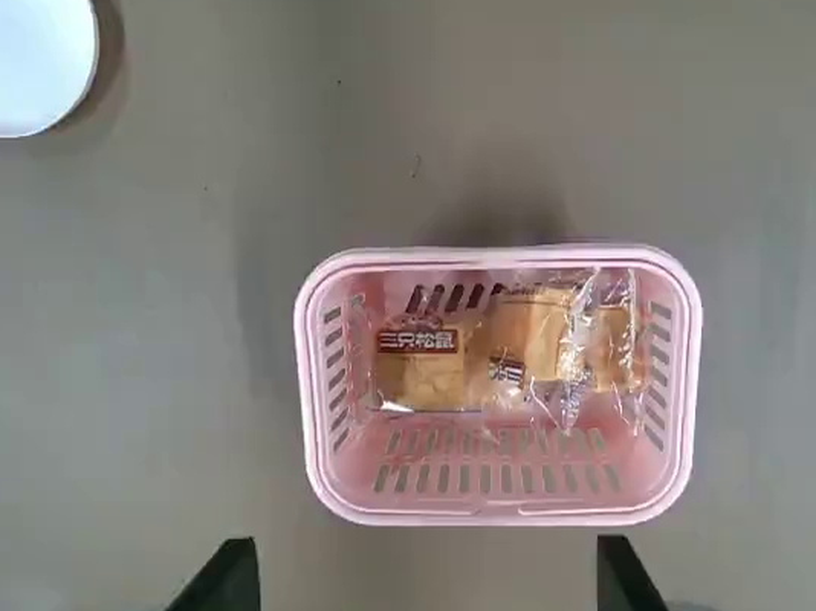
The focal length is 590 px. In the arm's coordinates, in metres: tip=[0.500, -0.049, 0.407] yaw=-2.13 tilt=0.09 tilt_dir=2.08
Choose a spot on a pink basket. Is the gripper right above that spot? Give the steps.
Pink basket: pixel (382, 468)
Going straight down, the gripper lands at: (474, 320)
Offset right in the picture ≈ -0.075 m
Offset up in the picture ≈ -0.120 m
Picture right, in the arm's axes = (cos(yaw), sin(yaw)) = (cos(-2.13), sin(-2.13)) = (-0.531, -0.848)
Picture up, in the arm's axes = (-sin(yaw), cos(yaw)) = (0.848, -0.531)
Move = offset right × picture right + offset up × picture up = -0.075 × (-0.531, -0.848) + (-0.120) × (0.848, -0.531) = (-0.062, 0.127) m
New position = tip + move = (0.500, -0.049) + (-0.062, 0.127) = (0.438, 0.078) m
Distance to move = √((-0.062)² + 0.127²) = 0.141 m
Lined up (within 0.02 m)? 0.141 ≥ 0.02, so no
